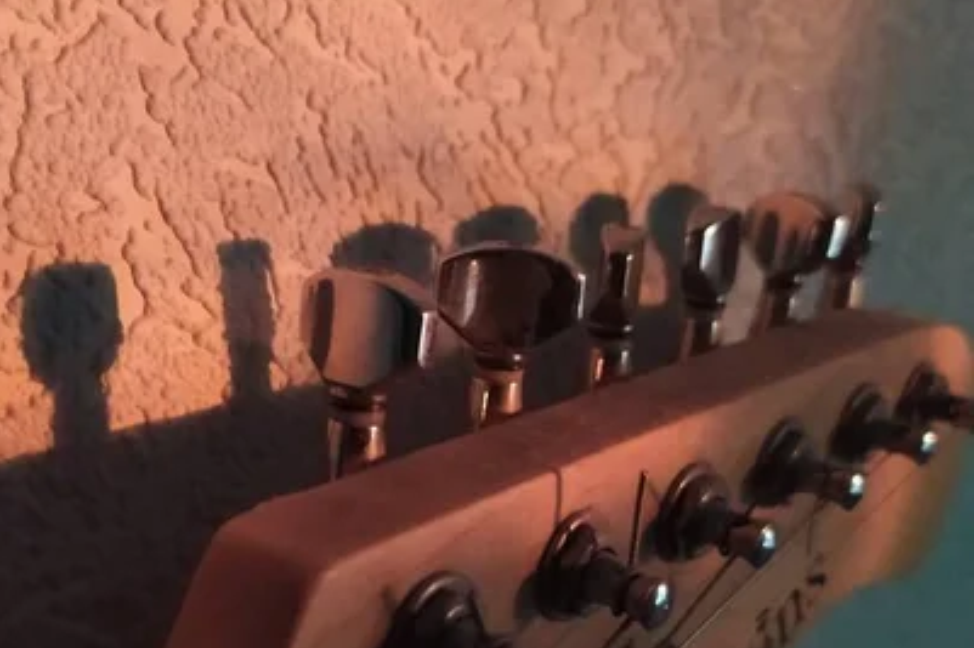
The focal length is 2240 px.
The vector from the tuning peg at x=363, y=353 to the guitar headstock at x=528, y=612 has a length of 44 millimeters.
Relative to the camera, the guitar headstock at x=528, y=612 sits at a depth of 299 millimeters.
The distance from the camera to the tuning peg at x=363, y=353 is 281 millimeters.
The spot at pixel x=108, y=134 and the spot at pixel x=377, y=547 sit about 69 millimeters from each other.
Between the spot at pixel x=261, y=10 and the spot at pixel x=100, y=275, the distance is 41 millimeters.
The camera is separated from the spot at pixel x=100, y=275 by 297 millimeters.
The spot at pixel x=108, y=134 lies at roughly 291 millimeters from the camera.
